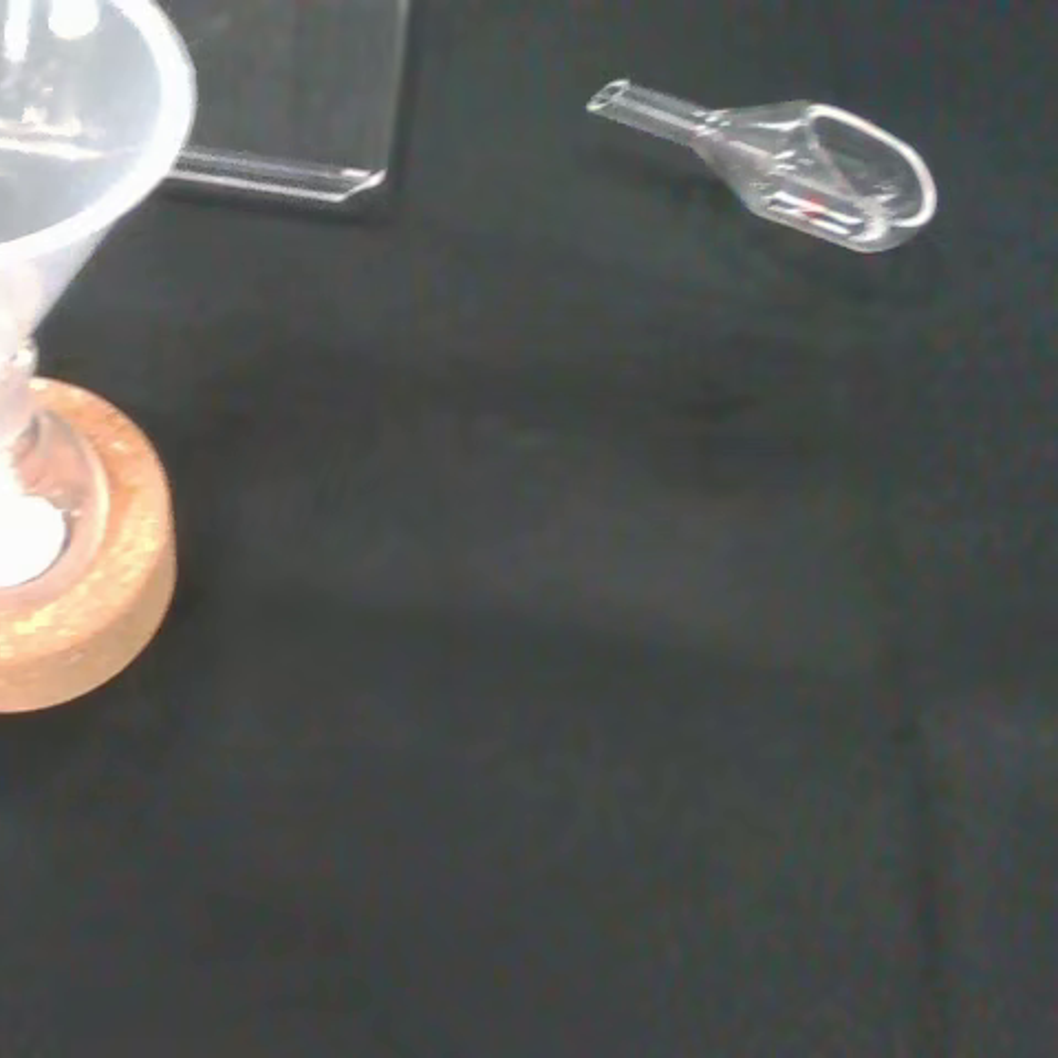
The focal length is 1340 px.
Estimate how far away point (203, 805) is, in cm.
31.8
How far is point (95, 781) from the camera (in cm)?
31.8
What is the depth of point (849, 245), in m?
0.420
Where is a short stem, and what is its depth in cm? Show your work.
Pixel: (664, 115)
Edge pixels: (599, 94), (701, 128)
Size in the image = sqrt((701 - 599)^2 + (128 - 94)^2) = 108 px
True size: about 3.4 cm
Distance = focal length * true size / size in the image = 1340 * 3.4 / 108 = 42.2 cm
